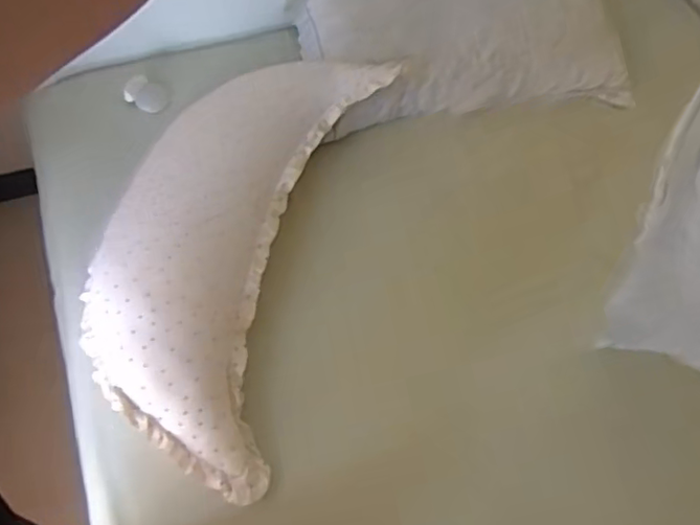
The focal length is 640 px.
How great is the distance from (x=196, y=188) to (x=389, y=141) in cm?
43.9

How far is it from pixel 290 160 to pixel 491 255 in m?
0.448

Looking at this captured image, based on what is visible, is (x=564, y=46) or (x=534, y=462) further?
(x=564, y=46)

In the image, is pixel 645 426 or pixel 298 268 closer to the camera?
pixel 645 426

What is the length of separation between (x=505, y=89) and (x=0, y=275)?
1382 mm

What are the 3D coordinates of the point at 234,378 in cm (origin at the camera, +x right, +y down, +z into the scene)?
(-16.5, 16.5, 91.0)

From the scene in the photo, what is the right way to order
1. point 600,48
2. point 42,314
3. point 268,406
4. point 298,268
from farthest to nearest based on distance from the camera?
point 42,314 → point 600,48 → point 298,268 → point 268,406

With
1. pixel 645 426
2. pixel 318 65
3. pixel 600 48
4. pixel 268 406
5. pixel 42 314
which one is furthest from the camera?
pixel 42 314

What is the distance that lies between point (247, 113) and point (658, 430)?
0.795 metres

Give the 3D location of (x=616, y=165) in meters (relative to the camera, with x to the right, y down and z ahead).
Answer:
(0.524, -0.190, 1.266)

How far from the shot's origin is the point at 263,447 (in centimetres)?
90.2

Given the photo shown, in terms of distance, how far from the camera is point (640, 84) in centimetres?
133.8

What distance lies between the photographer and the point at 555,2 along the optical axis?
1.322 m

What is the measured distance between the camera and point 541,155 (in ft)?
4.287

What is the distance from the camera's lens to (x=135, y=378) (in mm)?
874

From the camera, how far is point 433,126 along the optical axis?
1.303 m

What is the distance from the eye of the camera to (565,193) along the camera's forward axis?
128.5cm

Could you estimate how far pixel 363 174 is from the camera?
123.9 centimetres

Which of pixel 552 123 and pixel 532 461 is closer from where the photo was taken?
pixel 532 461

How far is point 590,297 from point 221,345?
2.111ft

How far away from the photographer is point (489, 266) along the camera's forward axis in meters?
1.262

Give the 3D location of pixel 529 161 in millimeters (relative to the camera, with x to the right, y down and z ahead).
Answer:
(366, -205, 1306)

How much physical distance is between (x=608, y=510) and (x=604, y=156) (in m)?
0.733
